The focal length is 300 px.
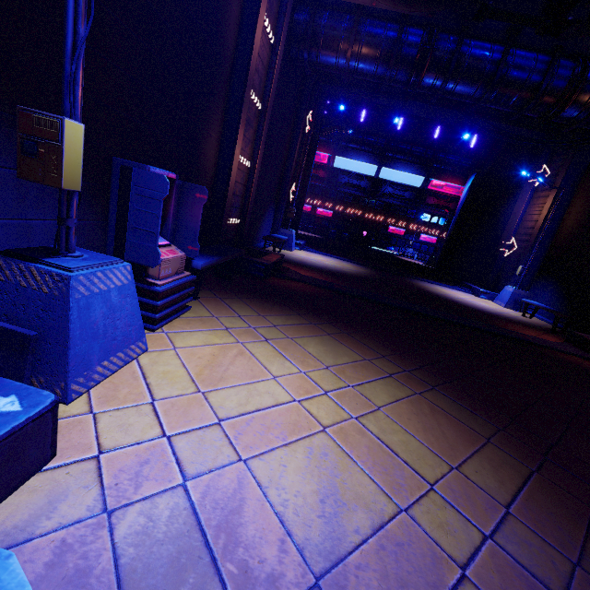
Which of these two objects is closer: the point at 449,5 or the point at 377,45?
the point at 449,5

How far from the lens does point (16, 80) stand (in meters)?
2.77

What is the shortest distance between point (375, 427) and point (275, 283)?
17.2 feet

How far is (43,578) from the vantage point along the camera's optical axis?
137 cm

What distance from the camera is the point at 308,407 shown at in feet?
10.1

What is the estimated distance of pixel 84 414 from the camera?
231cm

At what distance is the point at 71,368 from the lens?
7.73 feet

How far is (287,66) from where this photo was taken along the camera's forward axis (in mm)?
11062

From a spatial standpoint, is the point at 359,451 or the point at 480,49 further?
the point at 480,49

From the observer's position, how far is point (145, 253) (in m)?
3.43

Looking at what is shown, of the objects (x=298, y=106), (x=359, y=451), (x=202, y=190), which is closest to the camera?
(x=359, y=451)

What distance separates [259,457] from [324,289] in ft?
21.1

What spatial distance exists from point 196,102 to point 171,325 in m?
4.57

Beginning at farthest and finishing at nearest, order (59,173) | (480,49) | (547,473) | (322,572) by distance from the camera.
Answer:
(480,49)
(547,473)
(59,173)
(322,572)

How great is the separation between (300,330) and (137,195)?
10.1 ft

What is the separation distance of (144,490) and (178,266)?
2.87 metres

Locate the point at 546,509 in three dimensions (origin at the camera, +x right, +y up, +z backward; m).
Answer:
(2.16, -1.84, -2.54)

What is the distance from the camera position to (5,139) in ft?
9.23

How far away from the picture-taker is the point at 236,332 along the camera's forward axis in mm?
4395

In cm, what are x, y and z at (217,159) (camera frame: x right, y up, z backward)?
(-194, 339, -736)

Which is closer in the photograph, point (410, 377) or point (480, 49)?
point (410, 377)

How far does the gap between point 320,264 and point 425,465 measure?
1098cm

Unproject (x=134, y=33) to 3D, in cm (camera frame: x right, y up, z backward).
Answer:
(-215, 348, -393)
